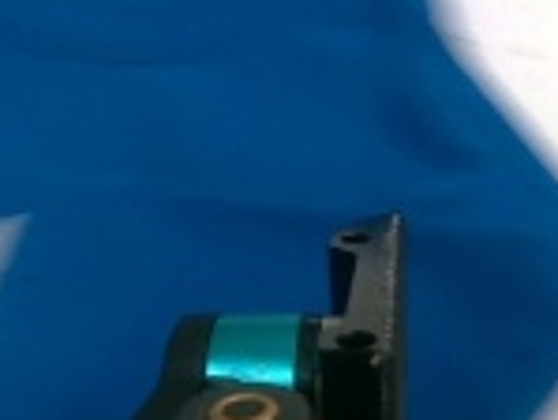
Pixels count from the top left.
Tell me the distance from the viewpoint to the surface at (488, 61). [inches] ~6.9 in.
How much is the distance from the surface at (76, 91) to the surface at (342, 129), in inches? ~2.2 in.
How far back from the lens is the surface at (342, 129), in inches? ~6.3 in.
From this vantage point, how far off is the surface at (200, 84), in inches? ~6.8 in.
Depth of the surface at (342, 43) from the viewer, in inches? ~6.7 in.
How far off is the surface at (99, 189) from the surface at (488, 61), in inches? ~3.3 in.
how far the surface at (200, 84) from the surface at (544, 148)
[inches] ~2.8 in.
